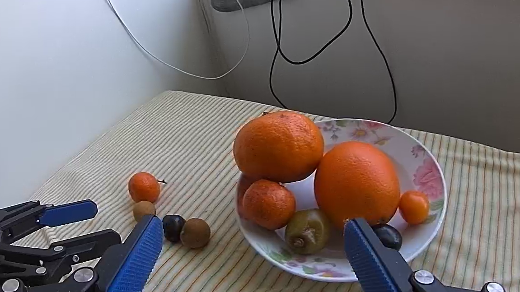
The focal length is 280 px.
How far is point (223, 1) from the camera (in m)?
0.543
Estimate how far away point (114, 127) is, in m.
0.479
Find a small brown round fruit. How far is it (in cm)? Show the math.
Position in the image: (195, 234)
Edges: (180, 233), (210, 233)
Size in the image = 210 − 180 = 30 px
True size ≈ 2.6 cm
Depth = focal length × true size / size in the image = 280 × 2.6 / 30 = 24.3 cm
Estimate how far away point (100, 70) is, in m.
0.452
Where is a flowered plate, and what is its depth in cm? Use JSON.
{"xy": [419, 169], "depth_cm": 21.1}
